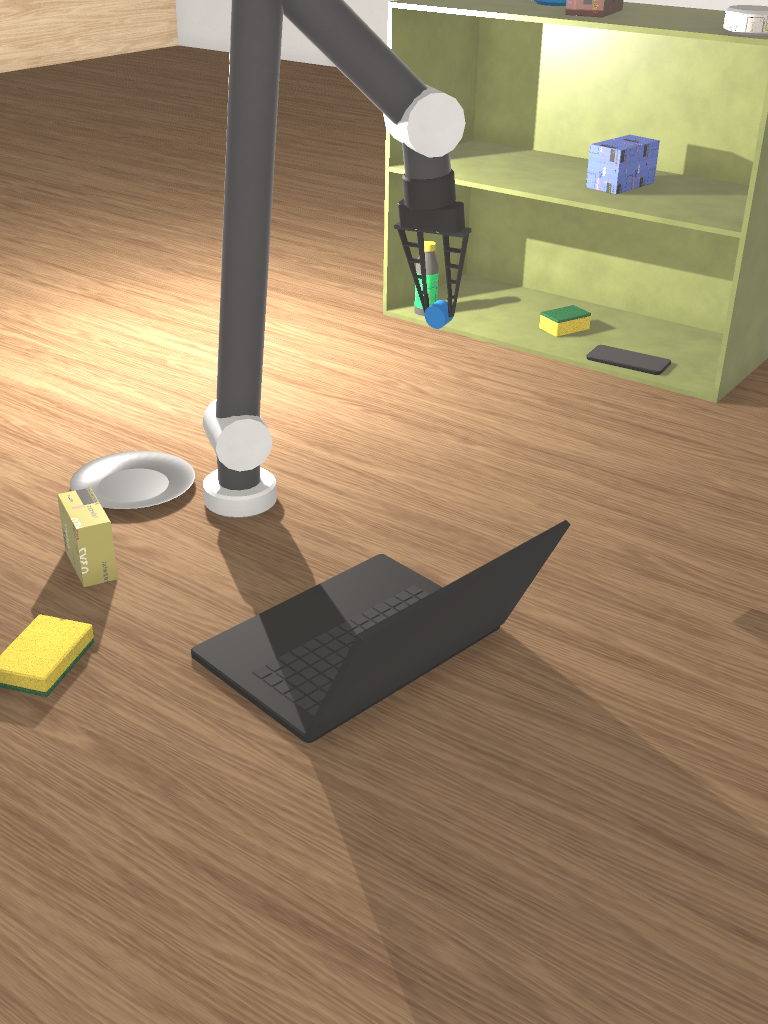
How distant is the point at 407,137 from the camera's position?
1464 millimetres

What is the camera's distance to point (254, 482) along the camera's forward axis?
164.6 cm

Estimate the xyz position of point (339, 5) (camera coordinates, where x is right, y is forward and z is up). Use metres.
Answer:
(-0.053, 1.376, 0.606)

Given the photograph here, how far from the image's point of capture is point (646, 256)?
2.31 meters

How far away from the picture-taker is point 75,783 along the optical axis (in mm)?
1172

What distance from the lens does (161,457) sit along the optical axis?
5.813 feet

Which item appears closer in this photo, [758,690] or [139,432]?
[758,690]

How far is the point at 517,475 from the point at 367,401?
0.35 metres

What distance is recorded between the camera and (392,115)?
1.47m

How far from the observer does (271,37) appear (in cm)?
136.2

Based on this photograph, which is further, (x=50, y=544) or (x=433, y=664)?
(x=50, y=544)

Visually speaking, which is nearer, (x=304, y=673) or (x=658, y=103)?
(x=304, y=673)

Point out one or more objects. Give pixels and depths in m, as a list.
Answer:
- plate (134, 479): 1.727 m
- laptop (381, 658): 1.171 m

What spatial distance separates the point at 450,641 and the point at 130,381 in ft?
3.25

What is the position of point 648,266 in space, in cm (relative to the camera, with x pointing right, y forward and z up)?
(53.3, 231.7, 49.4)

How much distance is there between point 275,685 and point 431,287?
1.22 metres

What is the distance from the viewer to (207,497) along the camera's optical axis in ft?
5.40

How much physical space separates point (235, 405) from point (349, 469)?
26.2cm
